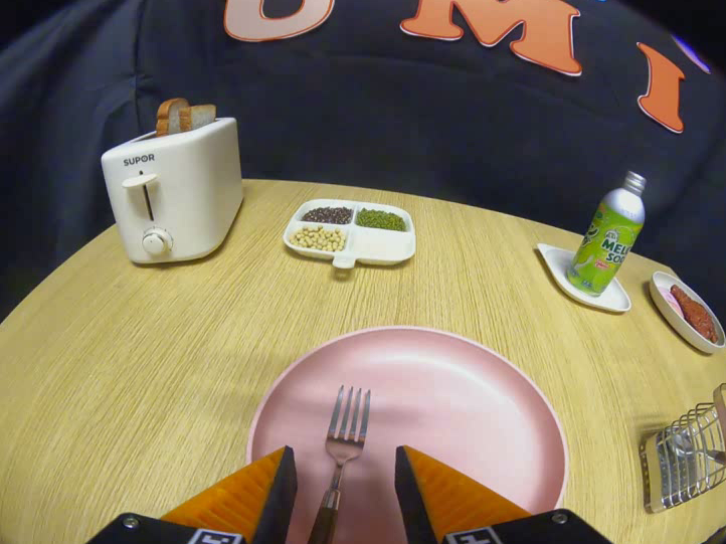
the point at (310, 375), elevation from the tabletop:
1.9 cm
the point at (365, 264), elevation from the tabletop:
0.0 cm
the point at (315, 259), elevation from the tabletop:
0.0 cm
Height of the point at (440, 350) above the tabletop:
1.6 cm
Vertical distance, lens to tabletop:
20.5 cm
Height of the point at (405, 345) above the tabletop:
1.6 cm
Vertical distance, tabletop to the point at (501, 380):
1.7 cm
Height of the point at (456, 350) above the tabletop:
1.9 cm
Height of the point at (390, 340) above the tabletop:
2.0 cm
